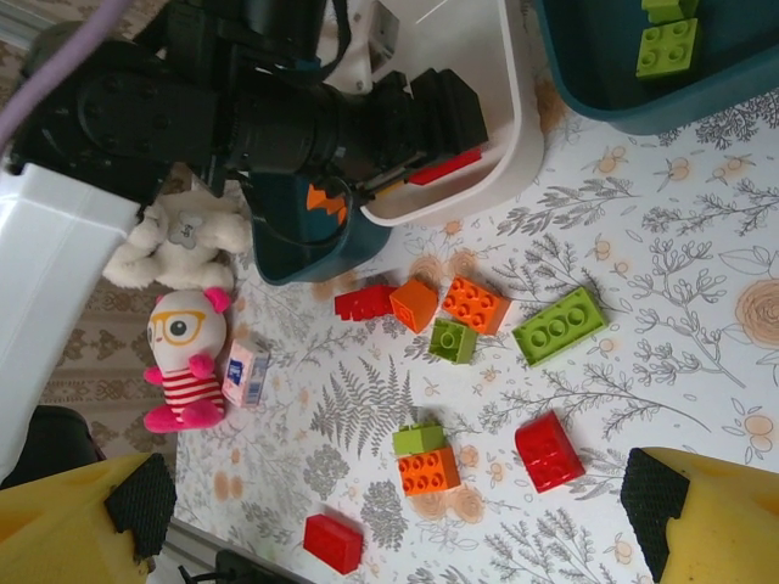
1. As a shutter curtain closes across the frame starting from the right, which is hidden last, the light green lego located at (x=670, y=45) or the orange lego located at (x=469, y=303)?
The orange lego.
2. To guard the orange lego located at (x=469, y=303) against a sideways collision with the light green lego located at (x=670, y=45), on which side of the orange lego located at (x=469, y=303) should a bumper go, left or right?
Right.
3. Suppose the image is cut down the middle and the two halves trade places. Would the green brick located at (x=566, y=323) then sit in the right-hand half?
No.
